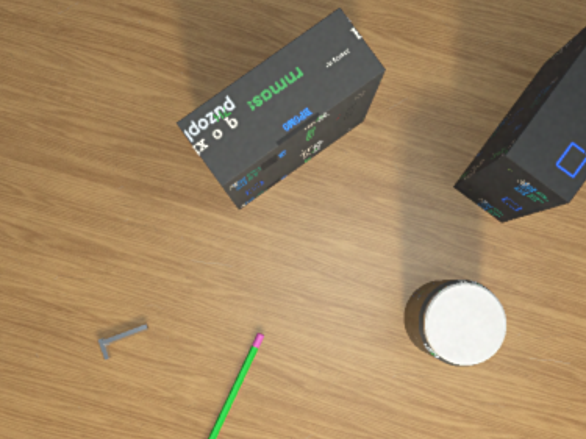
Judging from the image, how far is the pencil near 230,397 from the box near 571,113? 42.7 centimeters
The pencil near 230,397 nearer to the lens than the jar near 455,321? no
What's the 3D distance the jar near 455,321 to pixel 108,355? 34.9 centimeters
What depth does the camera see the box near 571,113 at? 67.5 centimeters
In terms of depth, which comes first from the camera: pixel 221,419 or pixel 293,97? pixel 293,97
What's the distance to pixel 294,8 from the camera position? 90.6 centimeters
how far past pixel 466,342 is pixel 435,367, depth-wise 12.6 centimeters
